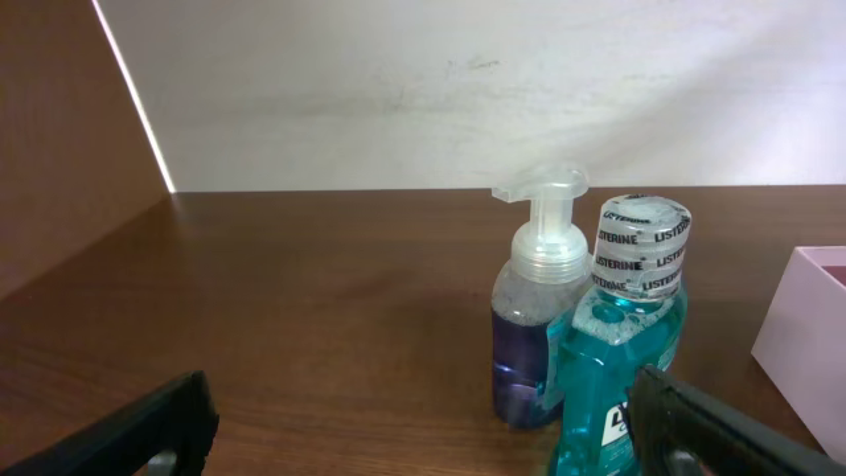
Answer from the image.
Find: distance between gripper tips and the mouthwash bottle seen at [621, 336]. Report lengths in centimetres.
Distance is 10.1 cm.
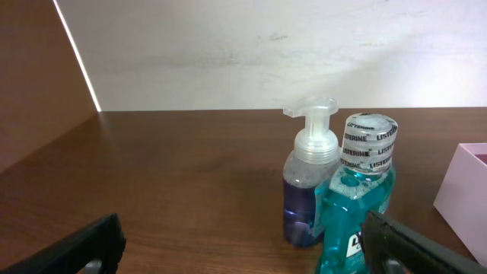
Find: distance between gripper tips and the mouthwash bottle seen at [358, 192]. Report lengths in centimetres.
Distance is 10.1 cm.
